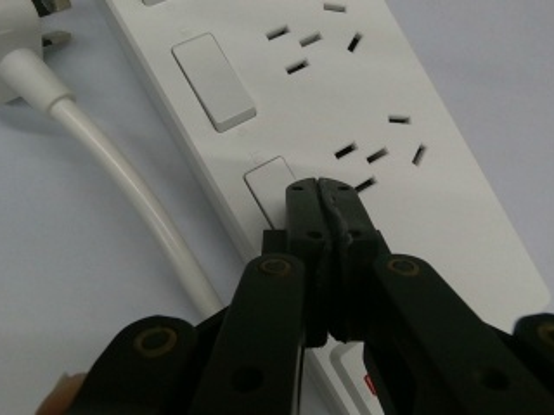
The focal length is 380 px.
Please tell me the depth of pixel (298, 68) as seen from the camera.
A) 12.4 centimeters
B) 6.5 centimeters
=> A) 12.4 centimeters
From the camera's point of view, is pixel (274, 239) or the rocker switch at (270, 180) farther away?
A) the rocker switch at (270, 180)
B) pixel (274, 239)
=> A) the rocker switch at (270, 180)
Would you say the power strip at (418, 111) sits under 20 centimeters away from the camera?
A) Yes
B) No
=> A) Yes
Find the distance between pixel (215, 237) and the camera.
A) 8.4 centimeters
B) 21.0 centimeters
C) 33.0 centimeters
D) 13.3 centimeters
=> D) 13.3 centimeters
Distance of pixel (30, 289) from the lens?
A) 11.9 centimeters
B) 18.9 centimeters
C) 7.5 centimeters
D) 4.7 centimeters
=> A) 11.9 centimeters
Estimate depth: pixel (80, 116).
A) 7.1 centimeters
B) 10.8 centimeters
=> B) 10.8 centimeters
